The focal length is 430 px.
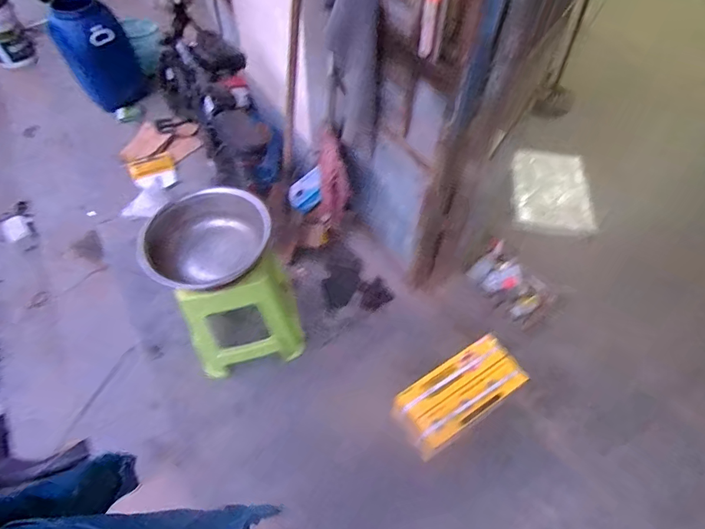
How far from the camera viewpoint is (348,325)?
165.6cm

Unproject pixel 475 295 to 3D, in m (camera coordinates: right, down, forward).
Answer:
(0.480, 0.120, 1.683)

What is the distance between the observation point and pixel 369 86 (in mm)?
1400

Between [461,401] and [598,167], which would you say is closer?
[461,401]

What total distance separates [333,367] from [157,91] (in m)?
1.704

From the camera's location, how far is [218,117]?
178.1 cm

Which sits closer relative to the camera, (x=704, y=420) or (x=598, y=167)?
(x=704, y=420)

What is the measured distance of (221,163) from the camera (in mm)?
1804

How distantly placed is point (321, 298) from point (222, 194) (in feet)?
1.934

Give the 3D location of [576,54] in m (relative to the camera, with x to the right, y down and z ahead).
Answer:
(1.196, -1.118, 2.288)

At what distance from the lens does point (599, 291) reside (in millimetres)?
1868

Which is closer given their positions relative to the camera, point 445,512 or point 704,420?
point 445,512

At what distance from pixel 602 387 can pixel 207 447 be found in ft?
4.682

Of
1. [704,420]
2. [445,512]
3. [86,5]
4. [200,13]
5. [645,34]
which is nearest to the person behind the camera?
[445,512]

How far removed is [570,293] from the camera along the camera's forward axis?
6.247ft

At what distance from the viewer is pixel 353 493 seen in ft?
4.273

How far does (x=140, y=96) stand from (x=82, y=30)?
1.286ft

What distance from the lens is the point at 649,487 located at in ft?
4.239

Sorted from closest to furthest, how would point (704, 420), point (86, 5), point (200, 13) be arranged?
point (704, 420), point (86, 5), point (200, 13)

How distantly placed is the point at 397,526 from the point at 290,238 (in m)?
1.068

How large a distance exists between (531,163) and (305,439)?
1710 millimetres

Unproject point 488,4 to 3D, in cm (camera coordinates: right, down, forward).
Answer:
(29.4, -56.2, 93.0)

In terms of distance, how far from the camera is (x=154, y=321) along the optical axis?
166.4cm
